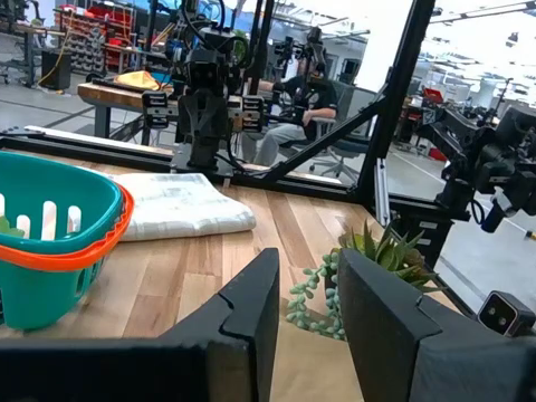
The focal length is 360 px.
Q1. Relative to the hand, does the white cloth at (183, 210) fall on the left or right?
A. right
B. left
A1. B.

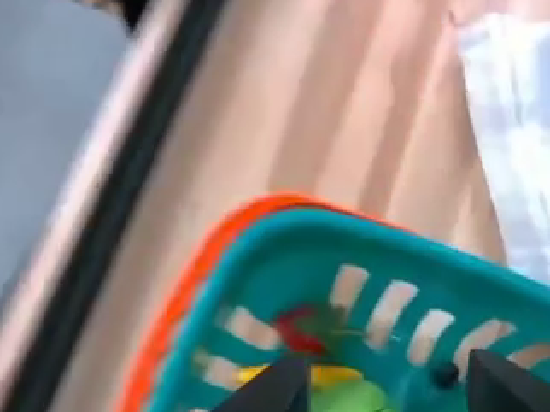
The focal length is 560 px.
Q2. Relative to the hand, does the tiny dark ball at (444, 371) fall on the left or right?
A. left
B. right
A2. B.

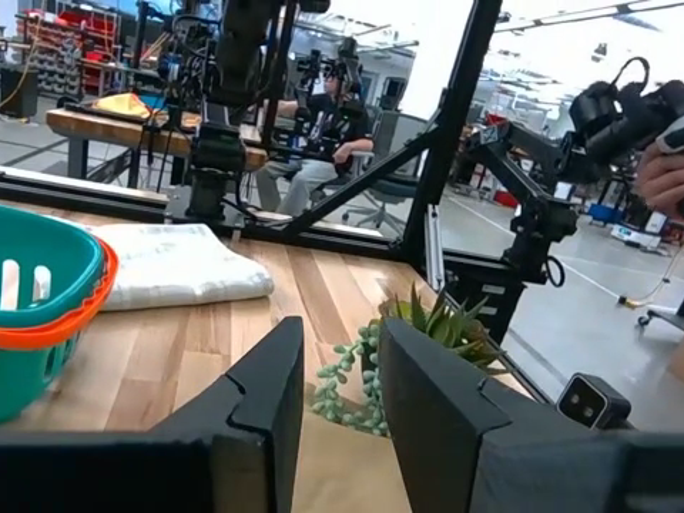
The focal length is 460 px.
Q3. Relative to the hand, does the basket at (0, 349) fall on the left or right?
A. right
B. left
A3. B.

